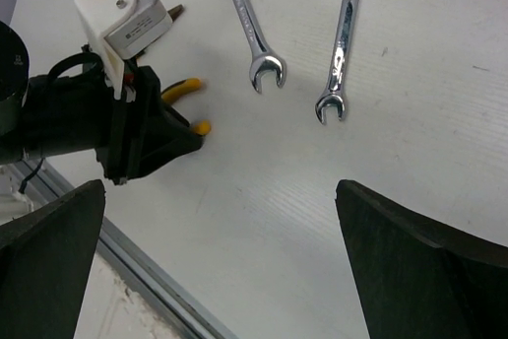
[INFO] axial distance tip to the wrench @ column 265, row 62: 8 inches
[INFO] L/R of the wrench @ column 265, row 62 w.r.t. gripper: right
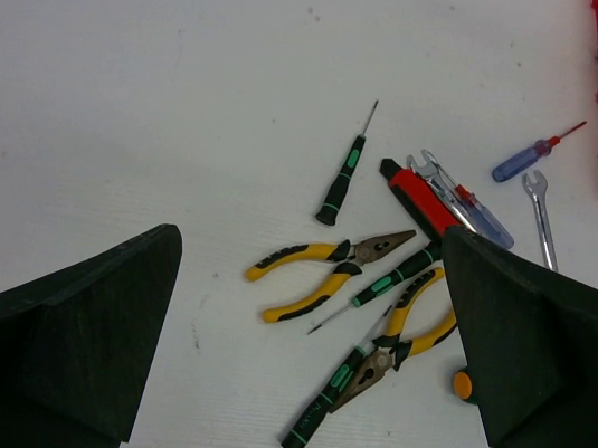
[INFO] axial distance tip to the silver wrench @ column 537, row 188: 9 inches
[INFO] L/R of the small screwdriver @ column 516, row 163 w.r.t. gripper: right
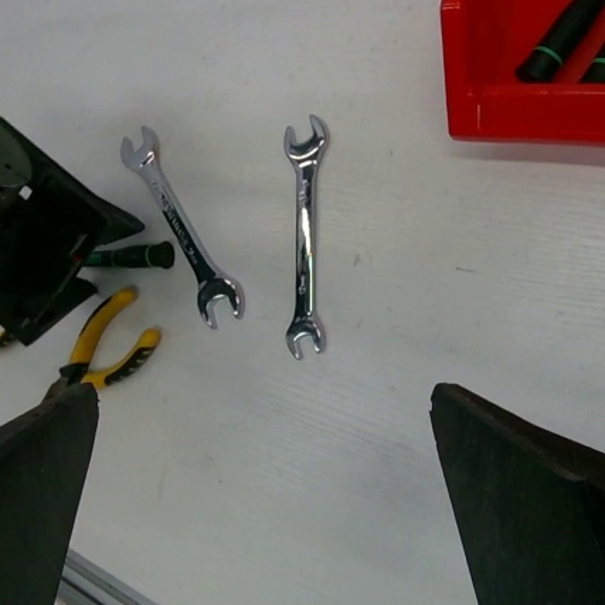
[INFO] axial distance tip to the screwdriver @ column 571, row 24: 8 inches
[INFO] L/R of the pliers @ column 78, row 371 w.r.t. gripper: left
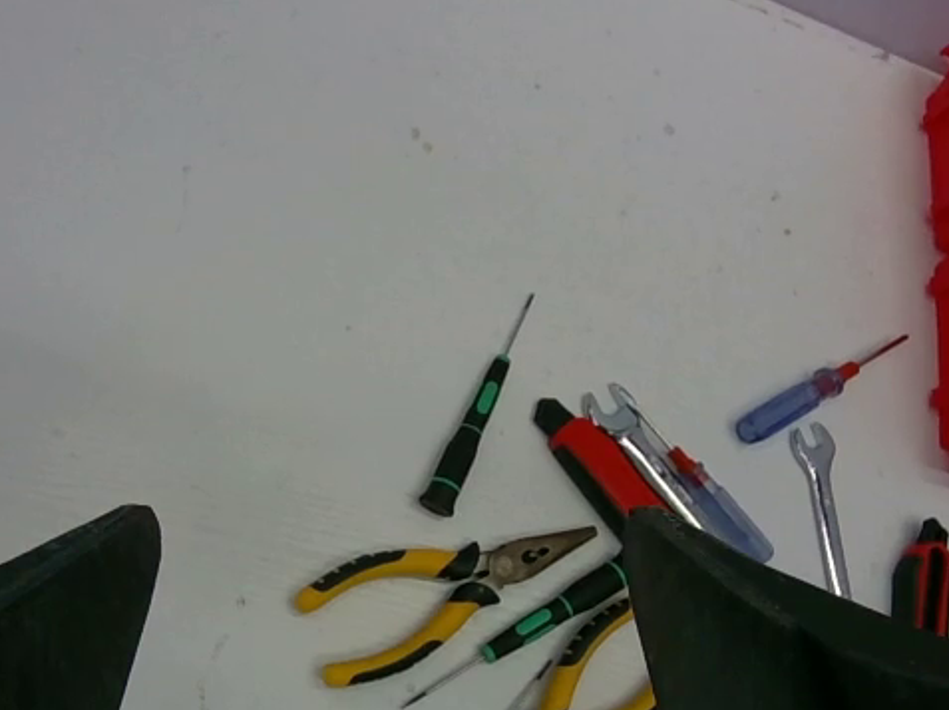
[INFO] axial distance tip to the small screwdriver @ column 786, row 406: 9 inches
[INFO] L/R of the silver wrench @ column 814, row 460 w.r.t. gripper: right
